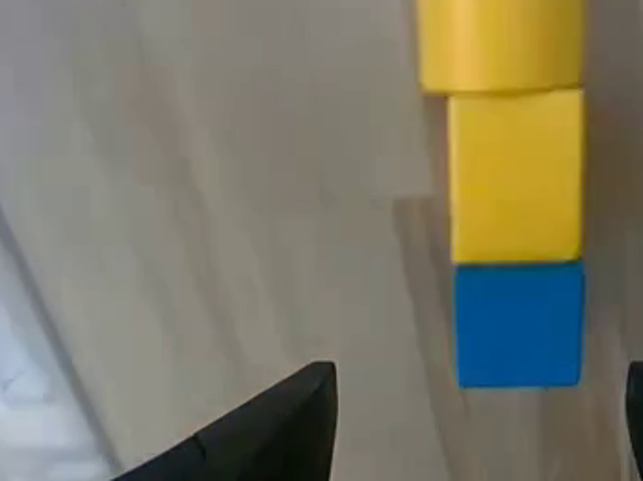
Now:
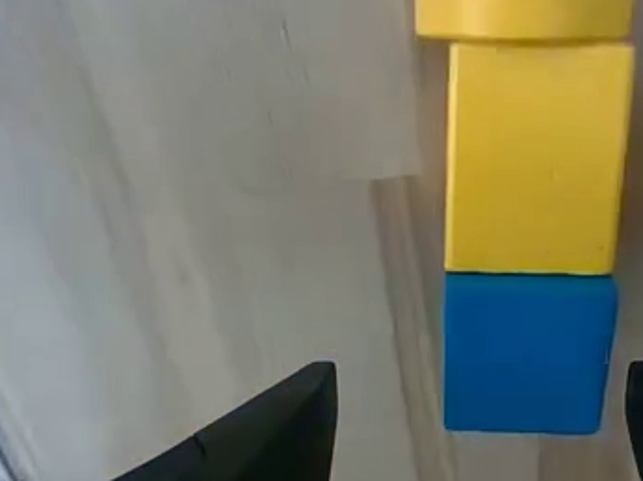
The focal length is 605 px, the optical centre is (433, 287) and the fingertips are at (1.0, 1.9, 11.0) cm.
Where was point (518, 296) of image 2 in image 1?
[510, 280]
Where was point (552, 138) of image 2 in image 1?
[528, 161]
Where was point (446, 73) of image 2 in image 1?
[446, 119]
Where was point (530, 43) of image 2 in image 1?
[508, 94]
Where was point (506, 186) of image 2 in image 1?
[496, 199]
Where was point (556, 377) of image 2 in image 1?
[543, 340]
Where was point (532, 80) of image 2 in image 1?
[510, 120]
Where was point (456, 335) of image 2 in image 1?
[464, 314]
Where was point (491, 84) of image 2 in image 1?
[481, 126]
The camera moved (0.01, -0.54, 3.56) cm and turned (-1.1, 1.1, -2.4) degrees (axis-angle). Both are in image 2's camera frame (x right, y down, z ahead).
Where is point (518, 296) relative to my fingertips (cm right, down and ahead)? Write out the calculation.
Same point in image 1: (510, 280)
Lens distortion: small
With the camera's turn undone = (510, 280) rotated by (1.1, -1.1, 2.4) degrees = (499, 271)
Disparity in y = 271 - 296 = -25 px
Pixels from centre = 271 - 287 = -16 px
Depth = (focal length × move down - pixels from centre × move ahead) / disparity = (605 × (-0.54) - (-16) × 3.56) / (-25) = (-326.7 - (-56.96)) / (-25) = -269.74 / (-25) = 10.8 cm
Right of the camera = (x - centre x) × depth / focal length = (518 - 433) × 10.8 / 605 = 1.5 cm
Down from the camera = (y - centre y) × depth / focal length = (296 - 287) × 10.8 / 605 = 0.2 cm
Offset = (right, down, depth) - fingertips = (1.5, 0.2, 10.8) - (1.0, 1.9, 11.0) = (0.5, -1.7, -0.2) cm
If I closed now, would that point be between the fingertips? maybe
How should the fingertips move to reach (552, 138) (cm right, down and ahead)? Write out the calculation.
Same point in image 1: (528, 161)
Lens distortion: small
With the camera's turn undone = (528, 161) rotated by (1.1, -1.1, 2.4) degrees = (522, 153)
Disparity in x = 522 - 552 = -30 px
Pixels from centre = 522 - 433 = 89 px
Depth = (focal length × move right - pixels from centre × move ahead) / disparity = (605 × 0.01 - 89 × 3.56) / (-30) = (6.05 - 316.84) / (-30) = -310.79 / (-30) = 10.4 cm
Right of the camera = (x - centre x) × depth / focal length = (552 - 433) × 10.4 / 605 = 2.0 cm
Down from the camera = (y - centre y) × depth / focal length = (138 - 287) × 10.4 / 605 = -2.6 cm
Offset = (right, down, depth) - fingertips = (2.0, -2.6, 10.4) - (1.0, 1.9, 11.0) = (1.0, -4.5, -0.6) cm
If I closed now, would that point be between the fingertips? no
